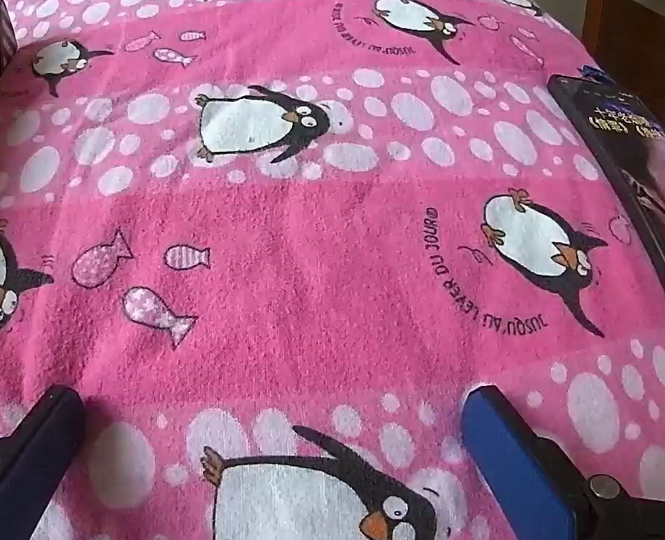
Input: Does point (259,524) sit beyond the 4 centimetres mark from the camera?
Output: yes
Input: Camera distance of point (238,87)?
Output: I'd say 17.5 centimetres.
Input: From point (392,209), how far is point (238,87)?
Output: Looks like 8.7 centimetres.
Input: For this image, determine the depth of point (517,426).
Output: About 8.9 centimetres from the camera.
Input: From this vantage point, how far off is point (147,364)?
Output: I'd estimate 10.6 centimetres.
